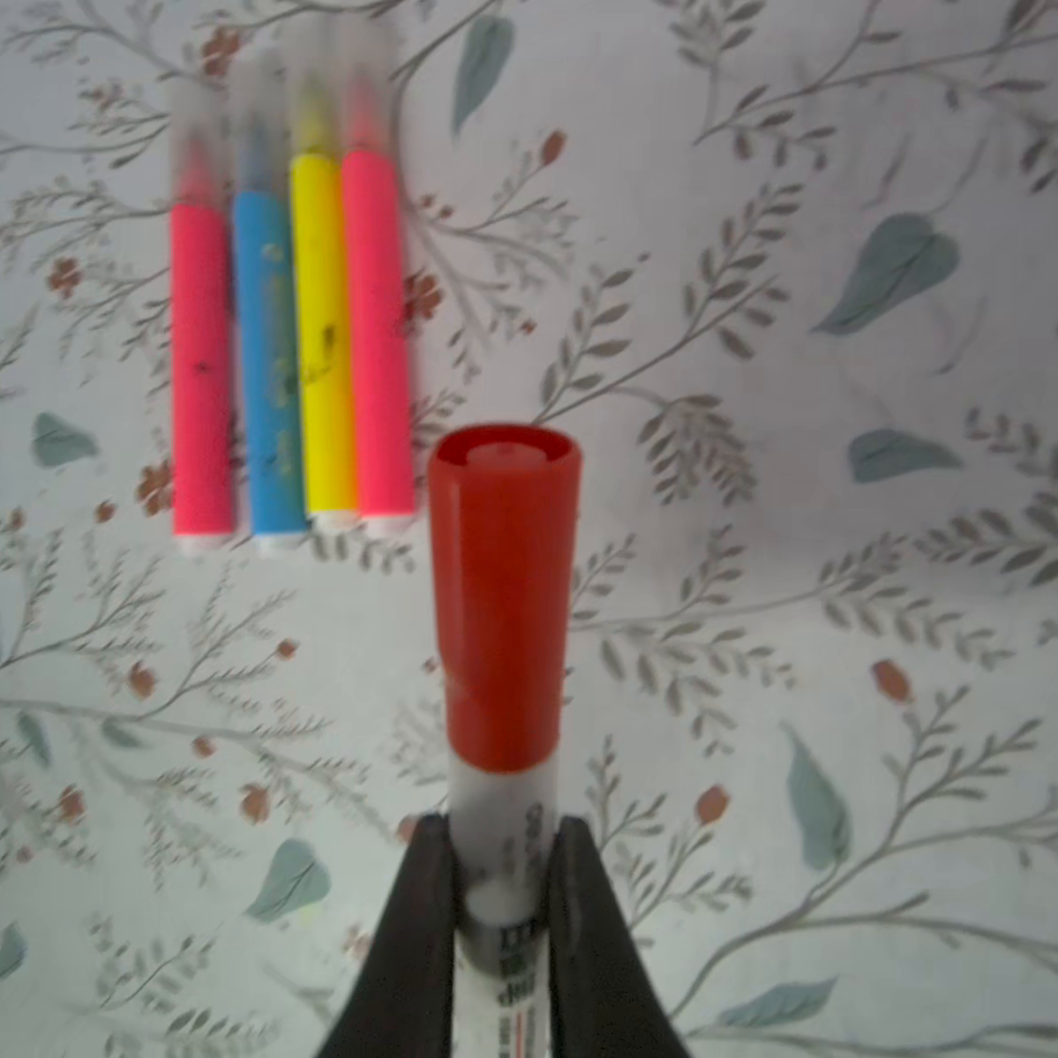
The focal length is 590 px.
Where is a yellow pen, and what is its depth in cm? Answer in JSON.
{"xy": [318, 213], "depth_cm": 16.5}
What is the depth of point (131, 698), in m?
0.200
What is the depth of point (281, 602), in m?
0.183
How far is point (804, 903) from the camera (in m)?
0.141
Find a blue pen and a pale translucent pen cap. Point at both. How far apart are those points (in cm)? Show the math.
Blue pen: at (254, 81), depth ≈ 18.4 cm
Pale translucent pen cap: at (307, 41), depth ≈ 17.9 cm
Offset in the image plane ≈ 2.0 cm
Depth offset = 18.4 - 17.9 = 0.5 cm
Straight-line distance = sqrt(offset in the image plane^2 + depth offset^2) = sqrt(2.0^2 + 0.5^2) = 2.1 cm
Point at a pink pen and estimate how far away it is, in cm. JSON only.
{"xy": [365, 37], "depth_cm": 17.4}
